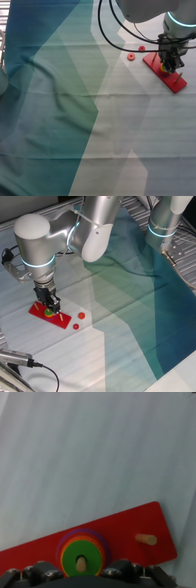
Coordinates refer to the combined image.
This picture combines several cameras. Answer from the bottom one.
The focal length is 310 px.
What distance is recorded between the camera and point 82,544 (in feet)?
0.89

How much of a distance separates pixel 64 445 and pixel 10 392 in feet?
0.27

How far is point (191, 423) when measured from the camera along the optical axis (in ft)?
1.08

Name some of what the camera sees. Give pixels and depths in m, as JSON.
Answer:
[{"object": "empty wooden peg", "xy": [144, 540], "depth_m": 0.261}, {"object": "red base board", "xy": [126, 533], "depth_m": 0.306}, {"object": "tiny green disc", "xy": [81, 555], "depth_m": 0.270}]

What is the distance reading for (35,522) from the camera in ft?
1.03

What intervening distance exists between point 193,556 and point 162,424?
0.14 m

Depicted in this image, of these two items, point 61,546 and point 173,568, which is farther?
point 173,568

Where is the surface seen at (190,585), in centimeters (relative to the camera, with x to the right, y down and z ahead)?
(9.3, 9.6, 31.6)

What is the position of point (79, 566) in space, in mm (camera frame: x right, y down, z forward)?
(-15, 62, 249)

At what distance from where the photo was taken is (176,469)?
1.066 feet

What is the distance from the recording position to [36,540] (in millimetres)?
302

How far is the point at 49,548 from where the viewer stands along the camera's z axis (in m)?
0.30

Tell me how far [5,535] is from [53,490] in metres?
0.07

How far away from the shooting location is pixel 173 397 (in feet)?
1.09

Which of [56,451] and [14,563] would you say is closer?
[14,563]

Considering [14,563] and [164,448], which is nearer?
[14,563]

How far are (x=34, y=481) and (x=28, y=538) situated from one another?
0.06 m

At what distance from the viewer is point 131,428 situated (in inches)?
12.85
